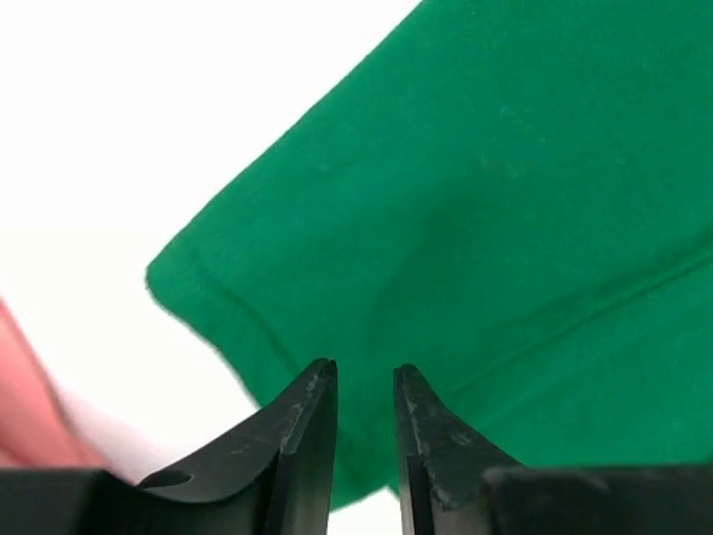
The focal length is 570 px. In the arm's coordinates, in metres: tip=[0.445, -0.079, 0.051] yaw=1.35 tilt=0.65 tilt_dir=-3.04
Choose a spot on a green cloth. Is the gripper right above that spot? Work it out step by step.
Green cloth: pixel (564, 200)
Going straight down, the gripper lands at: (388, 335)
Gap right in the picture ~ 0.049 m
Gap up in the picture ~ 0.041 m
Picture right, in the arm's axes = (cos(yaw), sin(yaw)) = (cos(1.35), sin(1.35)) = (0.219, 0.976)
Picture up, in the arm's axes = (-sin(yaw), cos(yaw)) = (-0.976, 0.219)
Move = gap right * picture right + gap up * picture up = 0.049 * (0.219, 0.976) + 0.041 * (-0.976, 0.219) = (-0.029, 0.057) m
Goal = tip + move = (0.445, -0.079) + (-0.029, 0.057) = (0.416, -0.022) m
Length of the move = sqrt((-0.029)**2 + 0.057**2) = 0.064 m
Lined up (within 0.02 m)? 0.064 >= 0.02, so no
